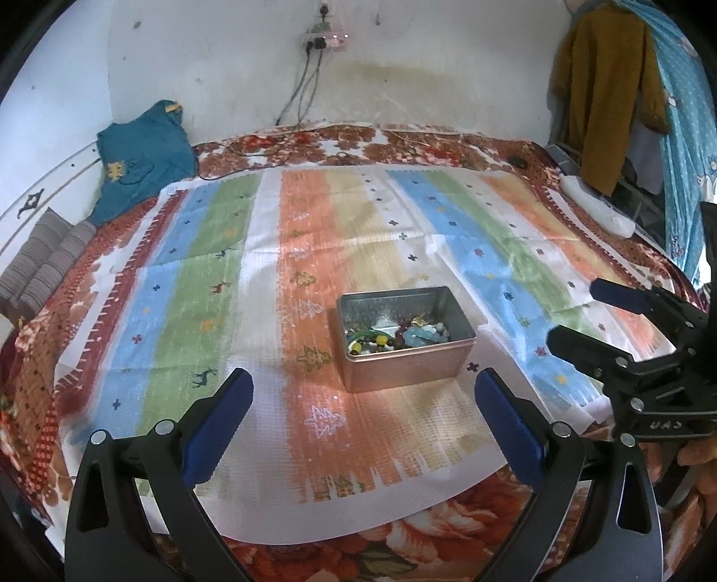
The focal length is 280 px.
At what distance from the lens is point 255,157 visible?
0.804m

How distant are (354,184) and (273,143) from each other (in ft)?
1.489

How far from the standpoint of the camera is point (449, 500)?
0.590 feet

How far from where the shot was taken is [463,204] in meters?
0.659

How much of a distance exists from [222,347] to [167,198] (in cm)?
61.8

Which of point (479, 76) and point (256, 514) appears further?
point (479, 76)

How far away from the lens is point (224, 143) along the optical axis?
0.852 m

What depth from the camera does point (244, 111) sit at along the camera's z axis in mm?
840

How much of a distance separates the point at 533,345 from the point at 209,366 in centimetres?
44.5

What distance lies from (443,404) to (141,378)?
1.232ft

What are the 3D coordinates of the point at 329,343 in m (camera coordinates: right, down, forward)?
(-0.043, 0.060, 0.335)

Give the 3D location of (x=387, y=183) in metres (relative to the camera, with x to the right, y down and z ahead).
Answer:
(0.065, -0.304, 0.706)

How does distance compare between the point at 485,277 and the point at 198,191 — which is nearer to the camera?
the point at 485,277

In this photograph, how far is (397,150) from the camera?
896 mm

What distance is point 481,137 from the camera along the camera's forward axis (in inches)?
40.48

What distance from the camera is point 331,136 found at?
0.912 meters

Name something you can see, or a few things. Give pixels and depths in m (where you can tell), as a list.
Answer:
- striped cloth [215, 287]: 0.389 m
- mustard garment [601, 99]
- teal garment [144, 157]
- floral bedspread [403, 560]
- open metal tin [403, 372]: 0.278 m

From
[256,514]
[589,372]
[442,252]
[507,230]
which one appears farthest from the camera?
[507,230]
